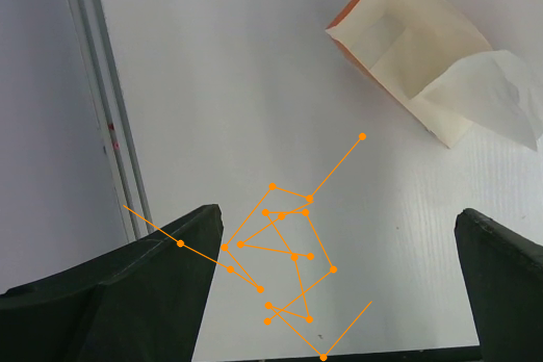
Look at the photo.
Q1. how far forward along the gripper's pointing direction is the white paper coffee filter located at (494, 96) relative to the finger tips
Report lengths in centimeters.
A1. 13.8 centimeters.

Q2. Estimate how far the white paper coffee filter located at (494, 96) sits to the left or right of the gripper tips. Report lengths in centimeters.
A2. Right 11.0 centimeters.

